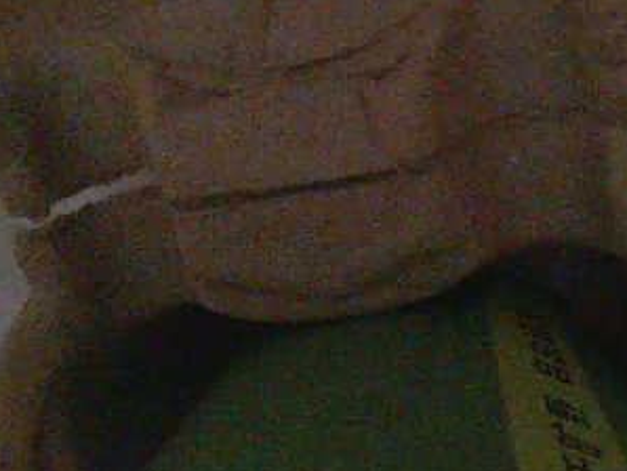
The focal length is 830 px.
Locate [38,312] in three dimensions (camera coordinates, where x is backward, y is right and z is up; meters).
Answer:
(-0.100, -0.031, -0.009)

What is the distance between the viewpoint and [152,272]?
9.9 cm

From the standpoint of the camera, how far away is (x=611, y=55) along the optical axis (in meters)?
0.087

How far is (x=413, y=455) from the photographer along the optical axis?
69mm

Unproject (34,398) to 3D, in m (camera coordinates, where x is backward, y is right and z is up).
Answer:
(-0.101, -0.032, -0.019)

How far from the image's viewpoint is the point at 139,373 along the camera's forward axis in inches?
4.41

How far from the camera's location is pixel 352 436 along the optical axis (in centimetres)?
7.2

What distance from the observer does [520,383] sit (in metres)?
0.080

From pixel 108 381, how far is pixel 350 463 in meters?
0.049

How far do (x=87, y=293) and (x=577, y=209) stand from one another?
0.057m

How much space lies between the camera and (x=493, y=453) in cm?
6.9

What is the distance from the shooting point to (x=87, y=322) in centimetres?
10.0

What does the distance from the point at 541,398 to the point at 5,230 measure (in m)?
0.099
